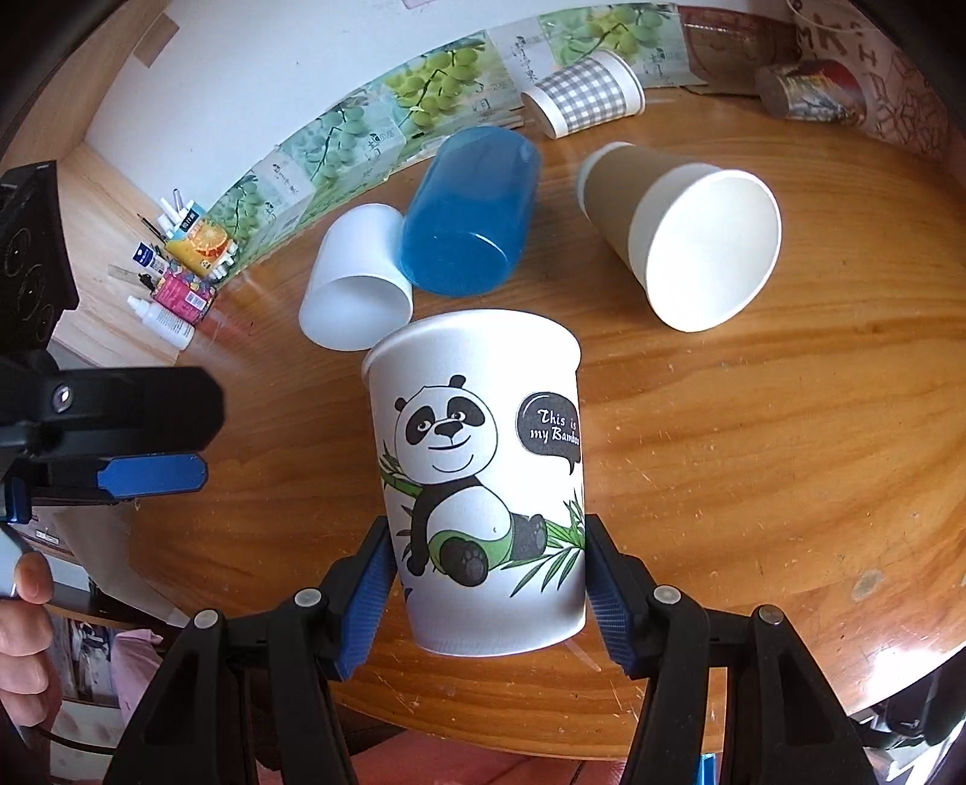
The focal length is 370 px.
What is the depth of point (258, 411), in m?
0.248
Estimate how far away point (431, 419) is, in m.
0.088
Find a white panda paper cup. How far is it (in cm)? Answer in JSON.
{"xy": [477, 459], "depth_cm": 8.4}
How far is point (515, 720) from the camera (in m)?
0.111
